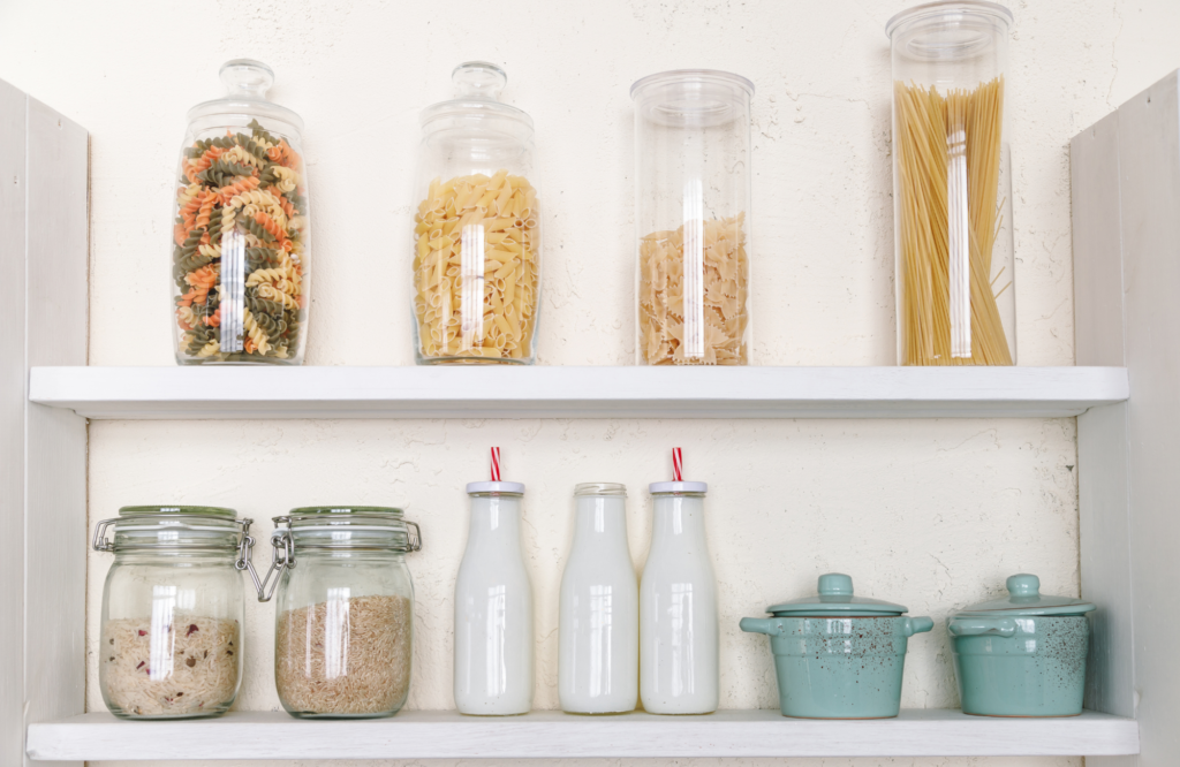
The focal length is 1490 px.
Operator: Could you estimate how far the dry pasta at pixel (948, 225) is from the camera?
Robot: 1.32 m
Operator: How far away does the white milk bottle at pixel (678, 607) sit from the point where this was shot?
Robot: 1.30 m
Operator: What's the z-distance of pixel (16, 631) from the camera?
Robot: 1.27 m
